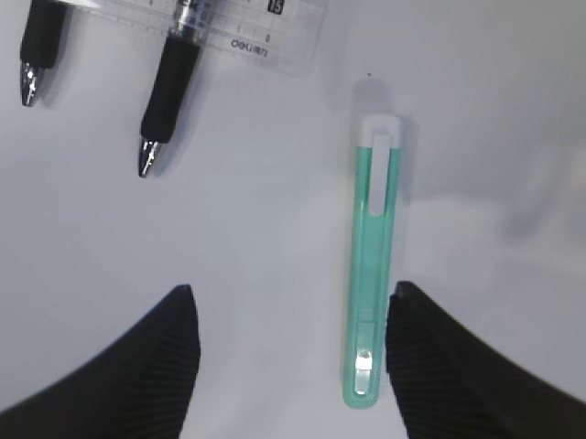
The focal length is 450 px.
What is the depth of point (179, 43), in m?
0.156
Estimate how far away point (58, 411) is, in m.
0.064
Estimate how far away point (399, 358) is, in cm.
10.7
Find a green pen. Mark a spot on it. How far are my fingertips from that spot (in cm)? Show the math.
Where the fingertips would meet: pixel (290, 296), depth ≈ 12.1 cm
Green pen: pixel (379, 148), depth ≈ 16.0 cm
Forward = object depth - fingertip depth = 16.0 - 12.1 = 3.9 cm
Right of the fingertips ≈ 3.1 cm
Down from the fingertips ≈ -4.5 cm
Total distance = sqrt(forward^2 + right^2 + down^2) = sqrt(3.9^2 + 3.1^2 + (-4.5)^2) = 6.7 cm
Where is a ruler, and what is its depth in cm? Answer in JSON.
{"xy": [276, 32], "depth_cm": 16.0}
